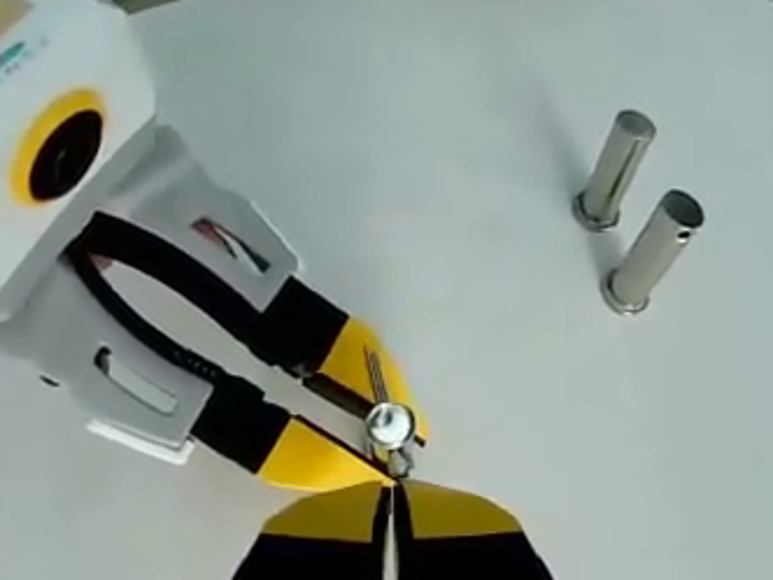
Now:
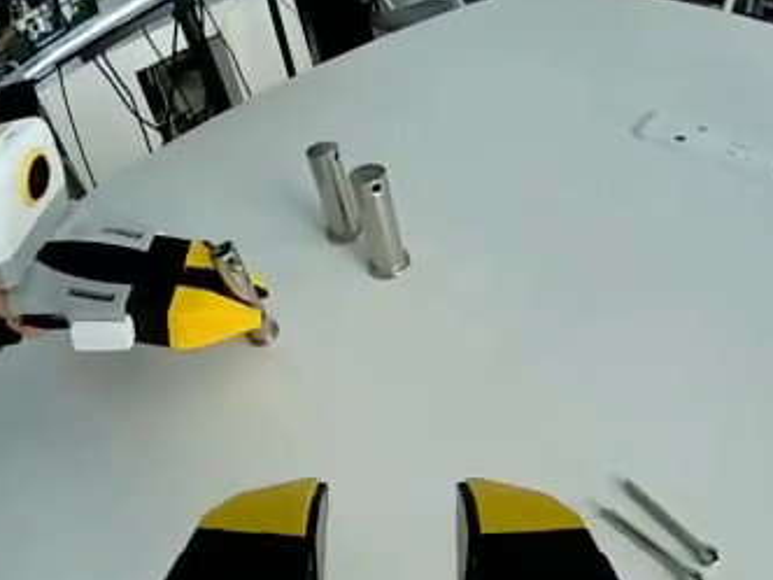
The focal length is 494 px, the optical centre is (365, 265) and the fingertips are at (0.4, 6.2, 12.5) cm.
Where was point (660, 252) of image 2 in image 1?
out of view
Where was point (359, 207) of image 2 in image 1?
[643, 222]
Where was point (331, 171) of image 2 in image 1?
[632, 154]
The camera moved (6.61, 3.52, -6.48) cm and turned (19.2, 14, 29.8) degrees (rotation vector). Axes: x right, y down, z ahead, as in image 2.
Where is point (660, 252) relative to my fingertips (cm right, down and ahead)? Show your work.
In image 1: out of view, so can't triangulate
Depth ≈ 25.2 cm
Right of the camera ≈ 17.2 cm
Down from the camera ≈ -0.7 cm
From the fingertips = (right, down, depth) - fingertips = (17.2, -0.7, 25.2) - (0.4, 6.2, 12.5) = (16.8, -6.9, 12.7) cm
If I closed now, would that point be between the fingertips? no
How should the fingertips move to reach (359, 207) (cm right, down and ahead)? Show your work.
In image 1: (643, 222)
Lens distortion: too large to triangulate
Depth ≈ 26.4 cm
Right of the camera = (x - centre x) · depth / focal length = (359 - 365) · 26.4 / 494 = -0.3 cm
Down from the camera = (y - centre y) · depth / focal length = (207 - 265) · 26.4 / 494 = -3.1 cm
From the fingertips = (right, down, depth) - fingertips = (-0.3, -3.1, 26.4) - (0.4, 6.2, 12.5) = (-0.7, -9.3, 13.9) cm
If I closed now, would that point be between the fingertips? no
